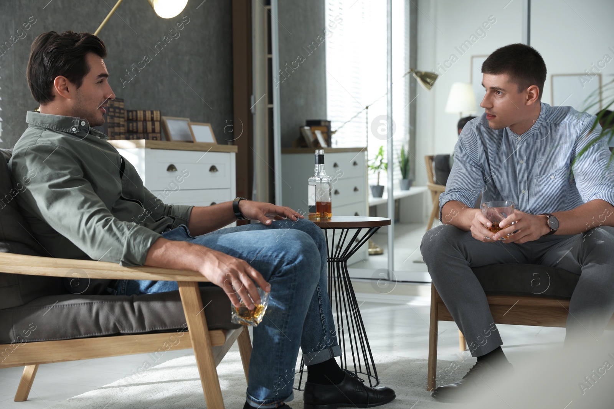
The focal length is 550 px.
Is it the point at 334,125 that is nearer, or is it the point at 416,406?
the point at 416,406

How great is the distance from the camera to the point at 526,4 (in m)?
3.36

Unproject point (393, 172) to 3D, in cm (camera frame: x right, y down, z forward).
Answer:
(59, -22, 377)

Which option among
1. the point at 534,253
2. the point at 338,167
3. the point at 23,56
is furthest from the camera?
the point at 338,167

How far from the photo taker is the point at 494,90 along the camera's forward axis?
2082mm

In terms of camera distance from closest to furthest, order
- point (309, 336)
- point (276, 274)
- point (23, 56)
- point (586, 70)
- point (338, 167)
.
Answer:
1. point (276, 274)
2. point (309, 336)
3. point (23, 56)
4. point (586, 70)
5. point (338, 167)

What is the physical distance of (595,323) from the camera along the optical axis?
164cm

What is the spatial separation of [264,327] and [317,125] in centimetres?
282

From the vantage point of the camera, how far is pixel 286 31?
4.09 m

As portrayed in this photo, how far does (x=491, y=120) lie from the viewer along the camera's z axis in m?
2.08

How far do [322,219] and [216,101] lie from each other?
239 cm

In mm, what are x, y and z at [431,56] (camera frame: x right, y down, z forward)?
(820, -975, 3621)

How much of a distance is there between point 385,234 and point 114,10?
2.27 meters

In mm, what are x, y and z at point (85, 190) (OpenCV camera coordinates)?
(-546, -35, 1356)

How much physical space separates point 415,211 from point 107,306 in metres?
2.69

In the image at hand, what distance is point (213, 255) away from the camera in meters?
1.24

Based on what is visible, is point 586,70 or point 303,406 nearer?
point 303,406

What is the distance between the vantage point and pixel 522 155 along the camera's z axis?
2.06 metres

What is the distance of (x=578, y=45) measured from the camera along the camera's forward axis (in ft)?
10.8

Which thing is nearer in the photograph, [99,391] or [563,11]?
[99,391]

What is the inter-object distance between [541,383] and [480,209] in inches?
58.7

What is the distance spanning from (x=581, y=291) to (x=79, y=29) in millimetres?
2631

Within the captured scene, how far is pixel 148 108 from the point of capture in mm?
3432
